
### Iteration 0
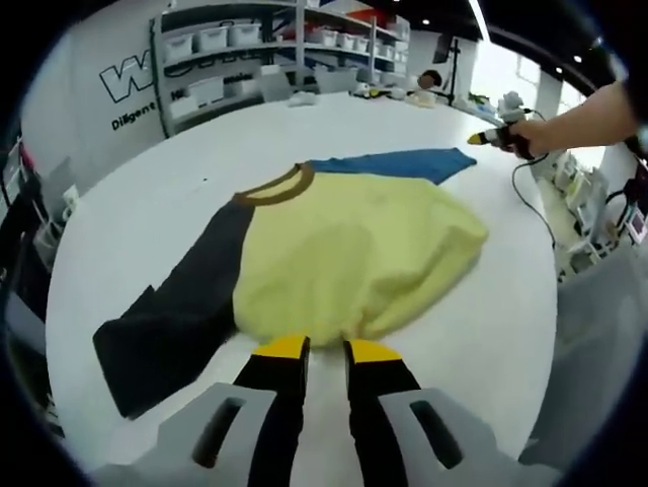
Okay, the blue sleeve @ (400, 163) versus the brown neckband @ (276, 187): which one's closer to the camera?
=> the brown neckband

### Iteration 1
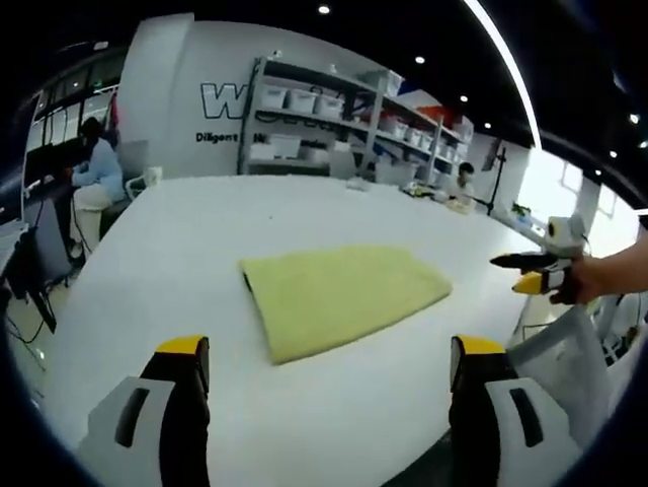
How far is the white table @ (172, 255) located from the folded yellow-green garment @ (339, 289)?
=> ~32.1 centimetres
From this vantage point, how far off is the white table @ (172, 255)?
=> ~33.3 centimetres
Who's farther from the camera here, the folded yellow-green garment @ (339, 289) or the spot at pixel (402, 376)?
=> the folded yellow-green garment @ (339, 289)
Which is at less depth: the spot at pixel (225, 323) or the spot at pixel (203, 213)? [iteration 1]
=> the spot at pixel (225, 323)
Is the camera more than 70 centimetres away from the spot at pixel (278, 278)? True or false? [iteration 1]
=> false
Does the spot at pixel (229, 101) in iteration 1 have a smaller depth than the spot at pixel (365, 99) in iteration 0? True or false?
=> false
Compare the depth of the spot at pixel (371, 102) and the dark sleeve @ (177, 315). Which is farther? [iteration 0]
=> the spot at pixel (371, 102)
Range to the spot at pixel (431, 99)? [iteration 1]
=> ~343.5 centimetres
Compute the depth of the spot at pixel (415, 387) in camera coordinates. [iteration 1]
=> ~19.7 centimetres
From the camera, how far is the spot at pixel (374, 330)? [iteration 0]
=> ~16.1 centimetres
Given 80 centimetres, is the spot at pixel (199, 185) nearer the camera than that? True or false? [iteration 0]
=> true
